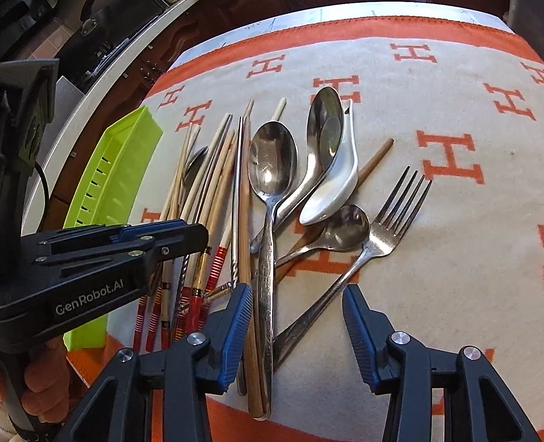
What depth would a depth sensor at the camera report for the large spoon at (270, 178)?
=> 7 inches
How far away does the cloth at (467, 122) sit from the point where this was shot?
=> 6 inches
Report the point-to-point distance between the large spoon at (270, 178) and the cloth at (467, 122).
=> 7 inches
please estimate depth for the point at (340, 48)
=> 9 inches
